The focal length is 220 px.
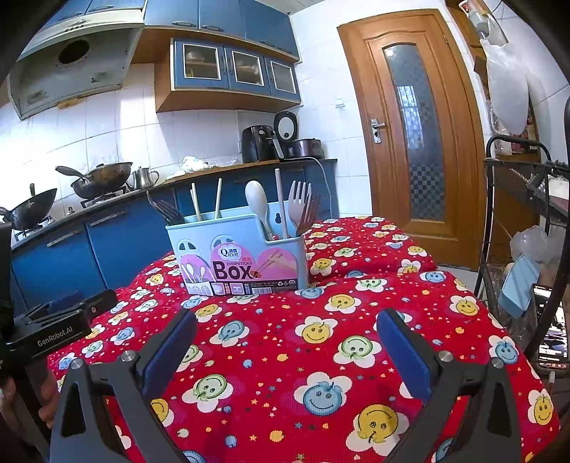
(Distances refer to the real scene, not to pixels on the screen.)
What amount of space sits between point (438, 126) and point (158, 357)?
159.4cm

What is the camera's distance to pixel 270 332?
0.201 meters

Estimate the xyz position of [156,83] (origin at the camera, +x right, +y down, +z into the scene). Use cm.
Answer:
(-82.7, -104.4, 91.2)

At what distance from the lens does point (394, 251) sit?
1.074ft

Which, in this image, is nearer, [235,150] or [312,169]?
[312,169]

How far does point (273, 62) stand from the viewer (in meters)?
1.243

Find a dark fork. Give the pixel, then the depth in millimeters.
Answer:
[162,210], 268 millimeters

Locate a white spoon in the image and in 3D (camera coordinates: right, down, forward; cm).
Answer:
(257, 201), at (-3.9, -6.3, 29.6)

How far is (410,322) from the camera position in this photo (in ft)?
0.568

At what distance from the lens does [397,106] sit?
43.09 inches

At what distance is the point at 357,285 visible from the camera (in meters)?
0.253

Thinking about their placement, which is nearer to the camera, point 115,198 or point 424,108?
point 115,198

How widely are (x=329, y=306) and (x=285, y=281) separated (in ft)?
0.239

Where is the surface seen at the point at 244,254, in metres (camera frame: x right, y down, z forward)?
(-0.051, 0.009, 0.267)

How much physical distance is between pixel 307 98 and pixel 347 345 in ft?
6.130

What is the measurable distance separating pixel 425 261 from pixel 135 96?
1605mm

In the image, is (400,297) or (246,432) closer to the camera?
(246,432)

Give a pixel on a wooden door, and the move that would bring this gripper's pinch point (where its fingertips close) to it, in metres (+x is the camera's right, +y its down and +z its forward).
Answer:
(417, 135), offset (0.858, -0.765, 0.974)

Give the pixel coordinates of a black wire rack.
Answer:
[527,214]

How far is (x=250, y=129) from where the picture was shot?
4.132ft

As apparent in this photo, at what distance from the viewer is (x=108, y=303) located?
0.148 meters
